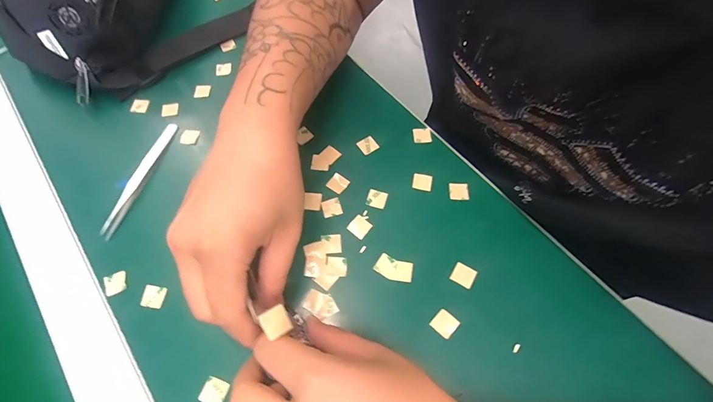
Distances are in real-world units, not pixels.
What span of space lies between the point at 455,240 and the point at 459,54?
0.452 feet

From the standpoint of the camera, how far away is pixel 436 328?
0.26 meters

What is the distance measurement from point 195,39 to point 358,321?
33.3 cm

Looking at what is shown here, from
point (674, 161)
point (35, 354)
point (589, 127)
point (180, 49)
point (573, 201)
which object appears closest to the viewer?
point (674, 161)

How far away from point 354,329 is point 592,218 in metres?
0.18

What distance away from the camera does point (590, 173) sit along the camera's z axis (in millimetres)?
229

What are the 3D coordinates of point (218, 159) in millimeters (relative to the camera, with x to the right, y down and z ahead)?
(-84, -25, 219)

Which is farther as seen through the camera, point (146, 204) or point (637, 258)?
point (146, 204)

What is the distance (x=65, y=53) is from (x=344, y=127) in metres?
0.27

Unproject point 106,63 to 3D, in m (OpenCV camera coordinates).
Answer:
(-0.244, -0.135, 0.352)

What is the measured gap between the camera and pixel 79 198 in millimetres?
456

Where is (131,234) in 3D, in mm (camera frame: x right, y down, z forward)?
(-184, 28, 295)

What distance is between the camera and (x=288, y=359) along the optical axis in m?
0.18

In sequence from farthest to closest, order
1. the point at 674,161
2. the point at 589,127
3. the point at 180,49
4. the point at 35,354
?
1. the point at 180,49
2. the point at 35,354
3. the point at 589,127
4. the point at 674,161

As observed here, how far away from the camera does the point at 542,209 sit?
0.955 feet

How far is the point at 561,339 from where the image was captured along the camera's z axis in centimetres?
25.3

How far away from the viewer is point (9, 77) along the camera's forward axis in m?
0.40

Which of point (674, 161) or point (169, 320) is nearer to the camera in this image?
point (674, 161)

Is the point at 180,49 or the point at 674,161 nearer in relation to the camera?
the point at 674,161

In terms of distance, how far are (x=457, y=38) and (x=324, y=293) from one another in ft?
0.66

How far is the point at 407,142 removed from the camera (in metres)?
0.33

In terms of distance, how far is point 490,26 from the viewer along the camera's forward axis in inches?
8.45

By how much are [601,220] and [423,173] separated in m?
0.13
